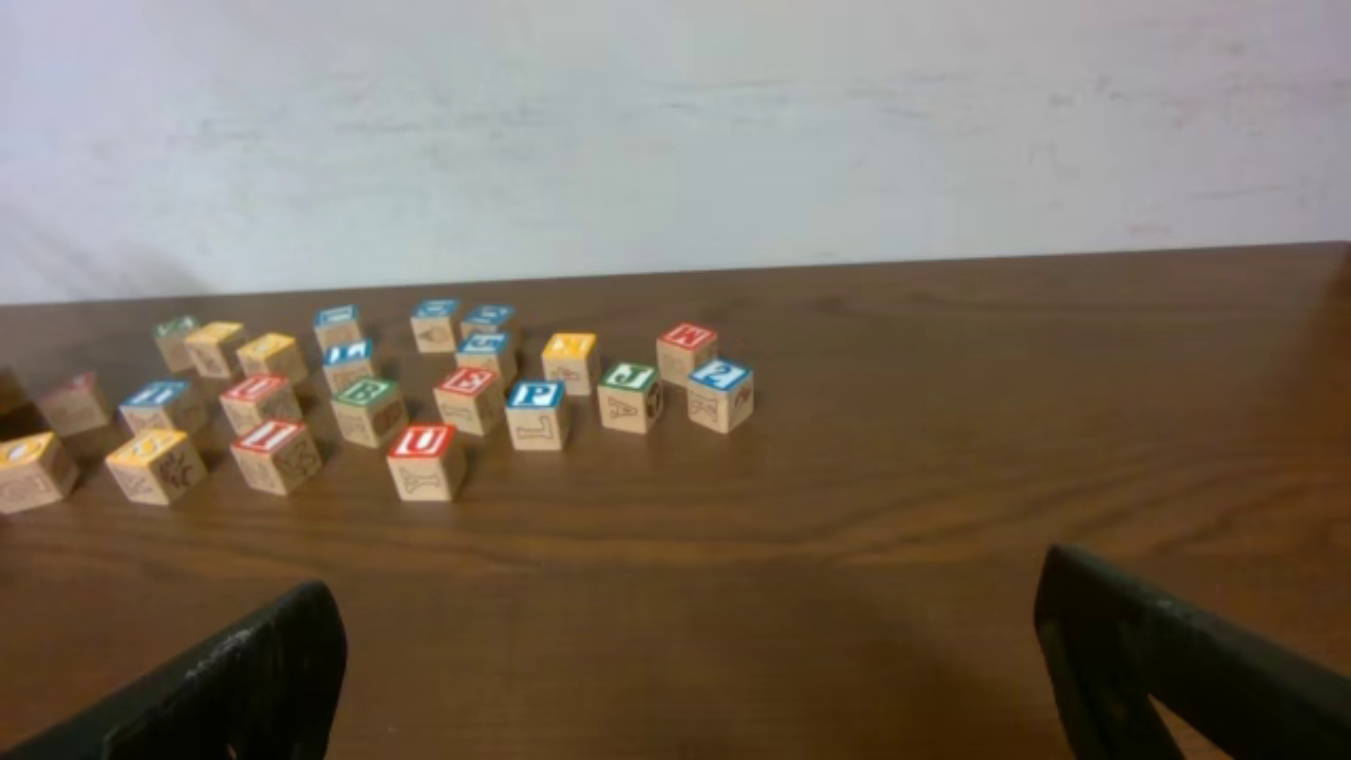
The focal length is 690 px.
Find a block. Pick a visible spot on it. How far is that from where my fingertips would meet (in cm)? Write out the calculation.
Where the fingertips would meet: pixel (667, 628), depth ≈ 9.5 cm
Block: pixel (425, 457), depth ≈ 35.9 cm
Ahead = object depth − fingertip depth = 35.9 − 9.5 = 26.4 cm
Right of the fingertips ≈ -12.7 cm
Down from the fingertips ≈ 0.7 cm
Straight-line distance = √(ahead² + right² + down²) = √(26.4² + (-12.7)² + 0.7²) = 29.3 cm
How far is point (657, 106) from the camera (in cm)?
55.1
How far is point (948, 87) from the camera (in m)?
0.538
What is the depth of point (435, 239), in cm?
61.6
